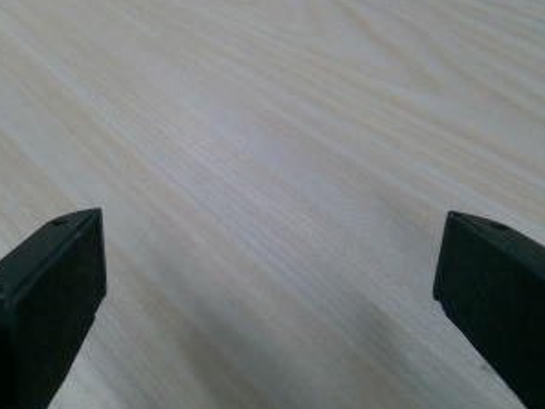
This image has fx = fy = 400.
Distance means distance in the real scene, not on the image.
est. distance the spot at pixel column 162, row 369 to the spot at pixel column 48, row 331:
5.8 cm
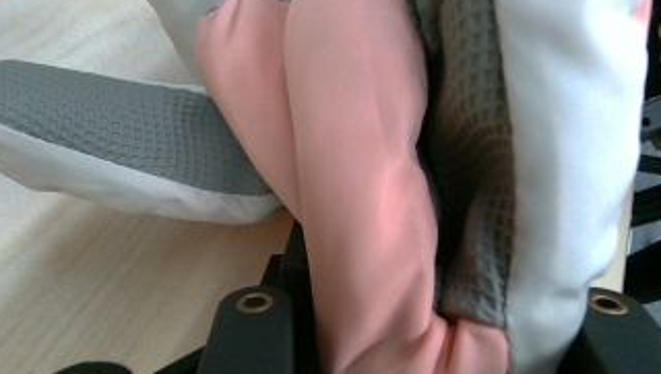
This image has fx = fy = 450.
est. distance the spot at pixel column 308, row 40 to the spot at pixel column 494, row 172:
3.2 cm
